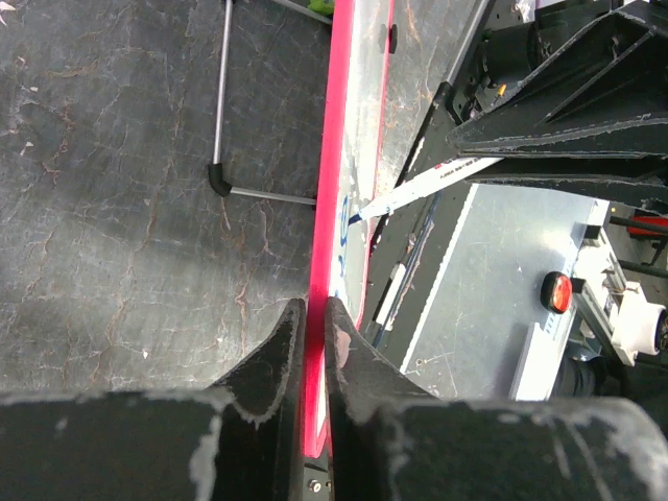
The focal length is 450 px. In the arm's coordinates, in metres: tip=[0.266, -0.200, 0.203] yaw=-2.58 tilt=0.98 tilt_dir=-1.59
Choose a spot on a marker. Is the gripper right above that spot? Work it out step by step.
Marker: pixel (451, 171)
Spot straight below the gripper: (130, 255)
Error right in the picture ≈ 0.078 m
Error up in the picture ≈ 0.048 m
Picture right, in the arm's axes = (cos(yaw), sin(yaw)) = (cos(-2.58), sin(-2.58)) = (-0.846, -0.533)
Picture up, in the arm's axes = (-sin(yaw), cos(yaw)) = (0.533, -0.846)
Move = error right · picture right + error up · picture up = 0.078 · (-0.846, -0.533) + 0.048 · (0.533, -0.846) = (-0.040, -0.082) m
Goal = tip + move = (0.266, -0.200) + (-0.040, -0.082) = (0.226, -0.282) m
Length of the move = √((-0.040)² + (-0.082)²) = 0.091 m
Lined up (within 0.02 m)? 0.091 ≥ 0.02, so no
